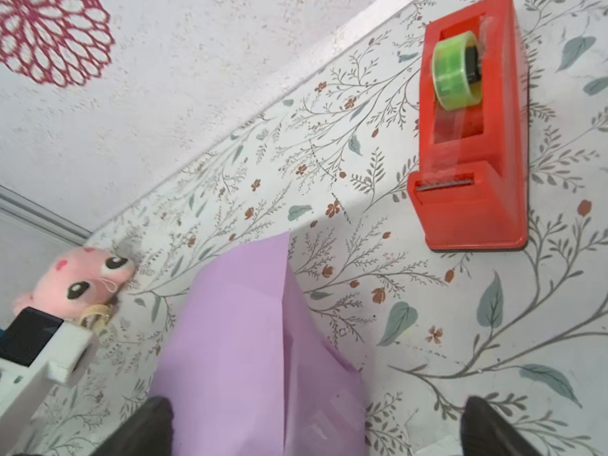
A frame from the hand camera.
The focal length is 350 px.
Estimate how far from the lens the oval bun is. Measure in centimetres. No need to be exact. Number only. no oval bun visible
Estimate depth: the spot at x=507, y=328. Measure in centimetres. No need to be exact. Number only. 20
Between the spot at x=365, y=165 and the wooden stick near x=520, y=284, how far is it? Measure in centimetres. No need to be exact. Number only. no wooden stick in view
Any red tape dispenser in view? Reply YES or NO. YES
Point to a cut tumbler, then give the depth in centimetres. not in this picture
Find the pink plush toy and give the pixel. x=75, y=287
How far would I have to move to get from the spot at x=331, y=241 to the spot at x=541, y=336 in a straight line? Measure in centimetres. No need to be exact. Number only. 17
